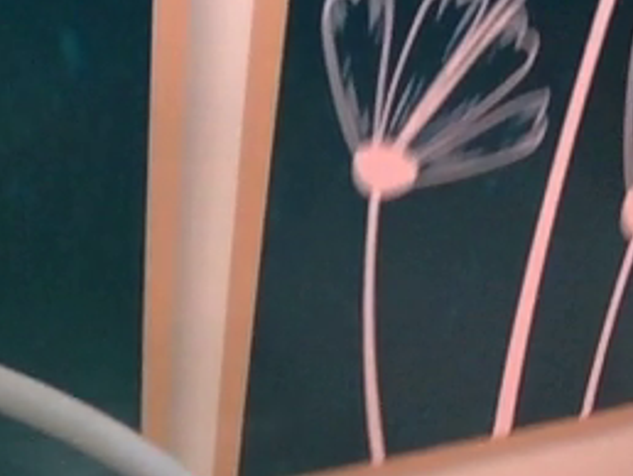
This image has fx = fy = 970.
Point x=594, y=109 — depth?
Its depth is about 0.398 m.

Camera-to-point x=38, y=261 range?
I'd say 0.345 m.

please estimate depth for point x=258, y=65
Roughly 0.334 m.

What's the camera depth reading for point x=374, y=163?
0.373 m from the camera.

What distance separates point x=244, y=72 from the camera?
The depth is 0.334 m.

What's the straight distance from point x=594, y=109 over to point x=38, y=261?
About 0.224 m apart.

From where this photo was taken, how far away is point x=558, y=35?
0.372 m, roughly.

